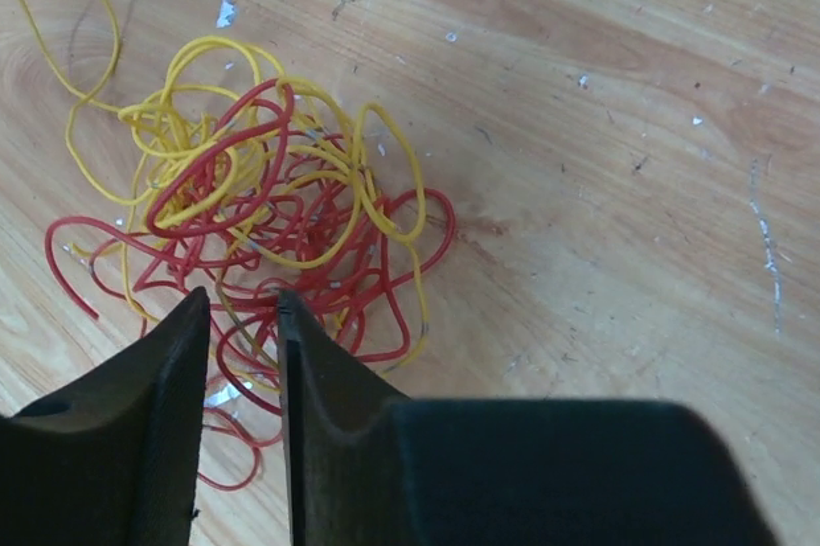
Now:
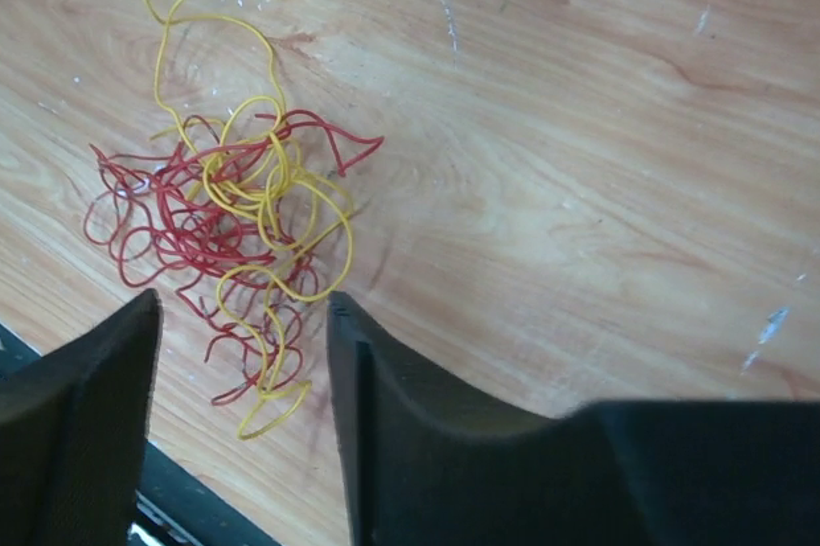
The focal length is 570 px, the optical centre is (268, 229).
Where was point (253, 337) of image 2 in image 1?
out of view
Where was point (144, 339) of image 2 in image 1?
on the gripper
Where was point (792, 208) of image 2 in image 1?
out of view
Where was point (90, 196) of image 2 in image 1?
hidden
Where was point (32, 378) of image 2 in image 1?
on the gripper
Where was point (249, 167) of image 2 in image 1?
hidden
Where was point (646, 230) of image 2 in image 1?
out of view
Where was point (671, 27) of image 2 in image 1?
out of view
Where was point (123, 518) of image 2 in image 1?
on the gripper
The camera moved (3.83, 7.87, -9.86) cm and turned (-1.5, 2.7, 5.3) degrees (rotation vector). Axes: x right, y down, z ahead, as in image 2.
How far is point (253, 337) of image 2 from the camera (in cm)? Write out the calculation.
In image 1: out of view, so can't triangulate
Depth by eye ≈ 26.3 cm
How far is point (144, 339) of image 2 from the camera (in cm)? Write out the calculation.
In image 1: it moves with the camera, so can't triangulate
Depth by eye ≈ 10.6 cm
